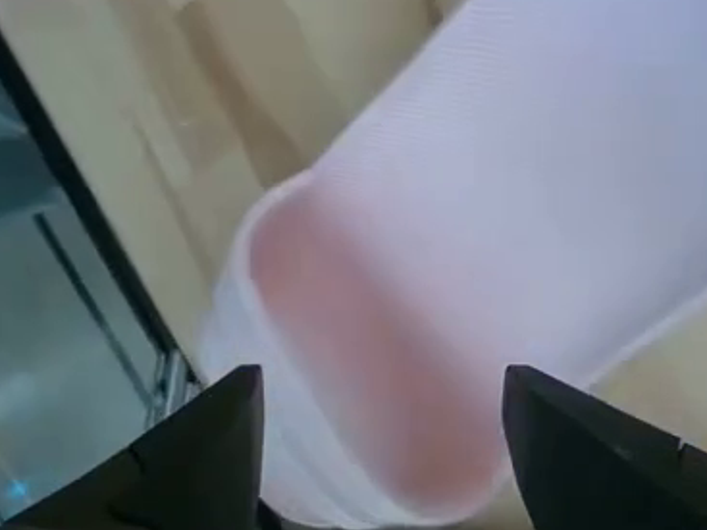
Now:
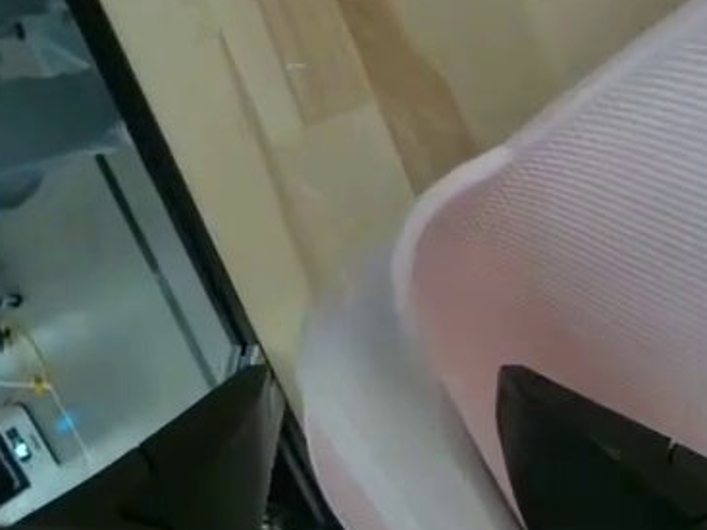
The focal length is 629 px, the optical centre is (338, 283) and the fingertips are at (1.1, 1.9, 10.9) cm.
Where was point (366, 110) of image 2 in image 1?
[235, 152]
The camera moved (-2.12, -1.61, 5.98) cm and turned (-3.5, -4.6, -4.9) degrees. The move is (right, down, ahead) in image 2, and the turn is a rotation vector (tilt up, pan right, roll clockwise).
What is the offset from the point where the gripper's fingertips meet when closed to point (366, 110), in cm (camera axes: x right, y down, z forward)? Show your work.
In image 1: (235, 152)
Lens distortion: small
Corrected for the turn = (235, 152) rotated by (3.5, 4.6, 4.9) degrees = (298, 107)
Shift in x = 298 - 366 = -68 px
Pixels from centre = 298 - 338 = -40 px
Depth = (focal length * move right - pixels from centre * move ahead) / shift = (629 * (-2.12) - (-40) * 5.98) / (-68) = (-1333.48 - (-239.2)) / (-68) = -1094.28 / (-68) = 16.1 cm
Right of the camera = (x - centre x) * depth / focal length = (366 - 338) * 16.1 / 629 = 0.7 cm
Down from the camera = (y - centre y) * depth / focal length = (110 - 283) * 16.1 / 629 = -4.4 cm
From the fingertips = (right, down, depth) - fingertips = (0.7, -4.4, 16.1) - (1.1, 1.9, 10.9) = (-0.4, -6.3, 5.2) cm
Between the fingers? no
